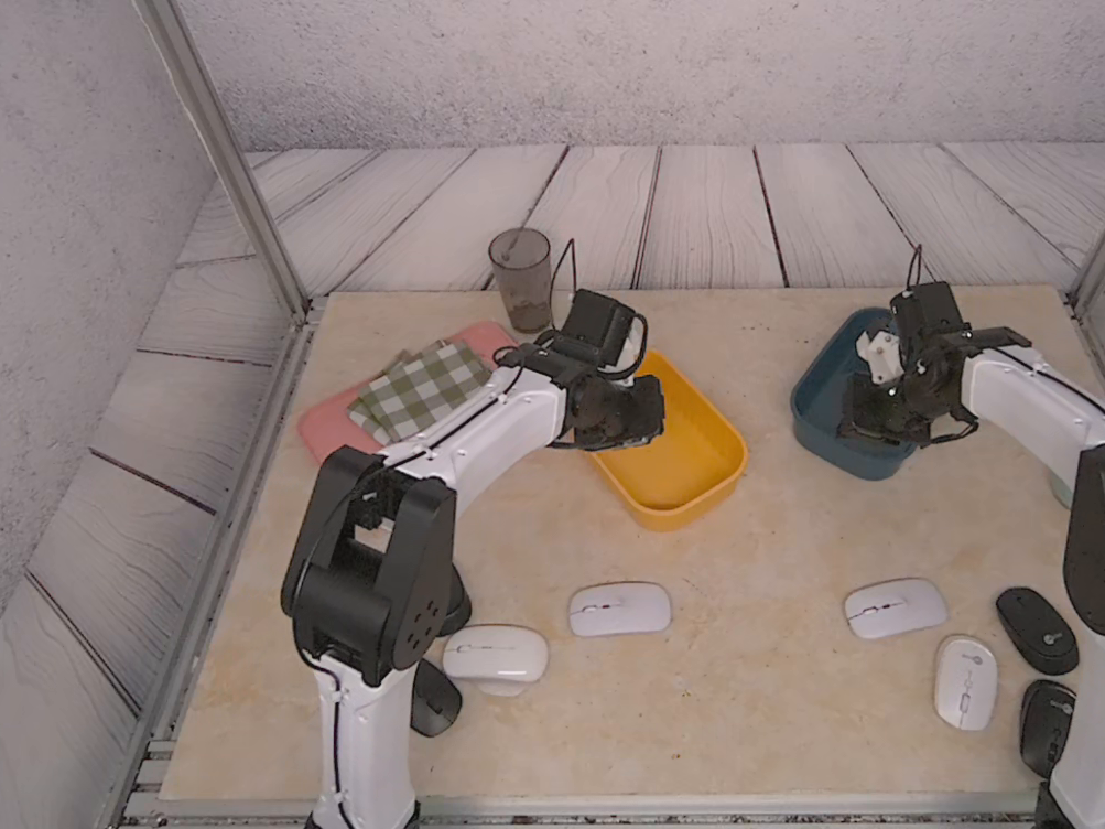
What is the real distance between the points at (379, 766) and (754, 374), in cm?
71.0
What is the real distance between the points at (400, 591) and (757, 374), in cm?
72.1
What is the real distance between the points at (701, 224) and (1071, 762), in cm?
77.4
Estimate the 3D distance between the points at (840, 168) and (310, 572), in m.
0.838
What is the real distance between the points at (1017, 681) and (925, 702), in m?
0.106
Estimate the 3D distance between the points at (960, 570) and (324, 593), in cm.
71.6
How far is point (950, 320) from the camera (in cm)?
81.9
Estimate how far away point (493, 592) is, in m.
0.945
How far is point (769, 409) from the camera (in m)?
1.113
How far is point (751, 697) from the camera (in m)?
0.864
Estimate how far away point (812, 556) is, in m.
0.968
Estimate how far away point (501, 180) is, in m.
1.123
